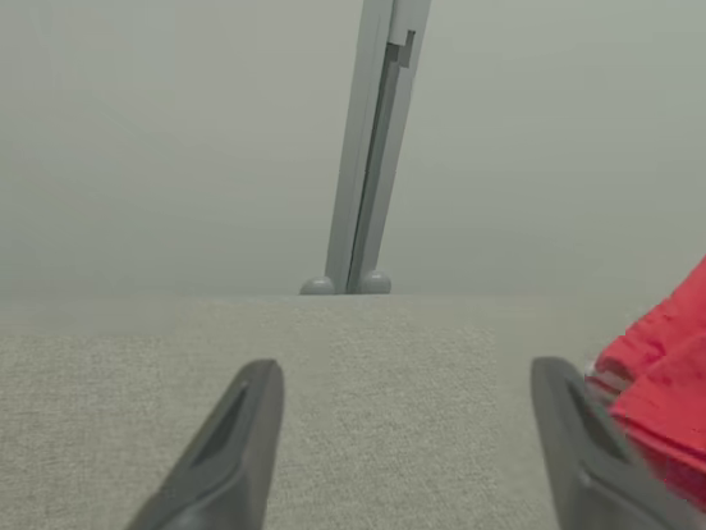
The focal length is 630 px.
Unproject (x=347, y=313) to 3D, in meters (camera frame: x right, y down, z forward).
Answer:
(-0.003, 0.029, 0.371)

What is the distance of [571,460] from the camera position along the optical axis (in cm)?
7.8

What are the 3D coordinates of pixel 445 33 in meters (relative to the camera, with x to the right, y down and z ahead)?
(0.093, -0.229, 0.646)

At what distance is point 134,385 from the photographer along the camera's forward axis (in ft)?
0.89

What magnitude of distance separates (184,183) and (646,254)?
2.058 feet

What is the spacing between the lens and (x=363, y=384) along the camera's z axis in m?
0.29

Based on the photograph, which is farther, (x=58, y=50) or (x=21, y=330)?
(x=58, y=50)

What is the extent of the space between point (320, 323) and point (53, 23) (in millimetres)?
358

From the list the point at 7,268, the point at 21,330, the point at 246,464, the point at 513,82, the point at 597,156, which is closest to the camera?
the point at 246,464

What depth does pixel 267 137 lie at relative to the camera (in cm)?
62.7

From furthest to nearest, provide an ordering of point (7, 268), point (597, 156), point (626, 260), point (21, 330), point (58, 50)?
point (626, 260) > point (597, 156) > point (7, 268) > point (58, 50) > point (21, 330)

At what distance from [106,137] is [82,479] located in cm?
42.5

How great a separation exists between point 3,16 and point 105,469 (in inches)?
17.15

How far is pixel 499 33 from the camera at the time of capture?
0.66 metres

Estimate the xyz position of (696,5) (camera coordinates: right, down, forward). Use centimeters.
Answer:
(39.3, -29.9, 71.2)

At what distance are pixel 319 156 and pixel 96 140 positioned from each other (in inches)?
7.88

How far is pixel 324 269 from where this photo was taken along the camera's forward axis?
70.9 cm

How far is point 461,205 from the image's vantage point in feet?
2.43

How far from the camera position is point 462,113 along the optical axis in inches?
27.12

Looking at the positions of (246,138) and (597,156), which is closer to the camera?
(246,138)

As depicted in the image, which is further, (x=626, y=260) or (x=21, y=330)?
(x=626, y=260)

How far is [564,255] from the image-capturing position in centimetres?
82.2

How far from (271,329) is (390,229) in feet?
1.34
